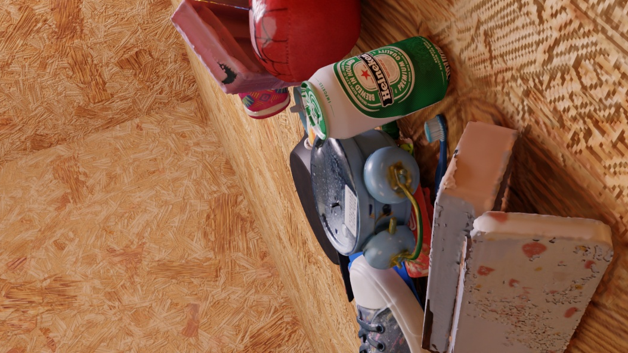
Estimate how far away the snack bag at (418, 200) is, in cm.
51.4
